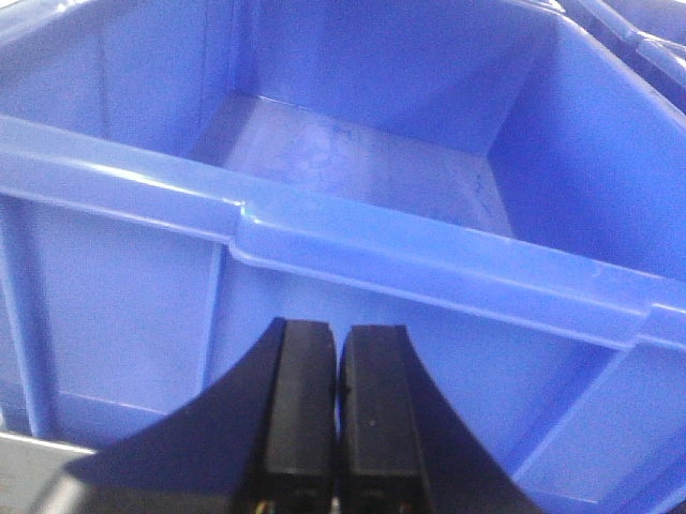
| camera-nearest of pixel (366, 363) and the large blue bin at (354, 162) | pixel (366, 363) |
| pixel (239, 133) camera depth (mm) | 523 |
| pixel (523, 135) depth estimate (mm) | 530 |
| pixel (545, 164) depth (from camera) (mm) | 466 |
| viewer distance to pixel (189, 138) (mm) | 463 |
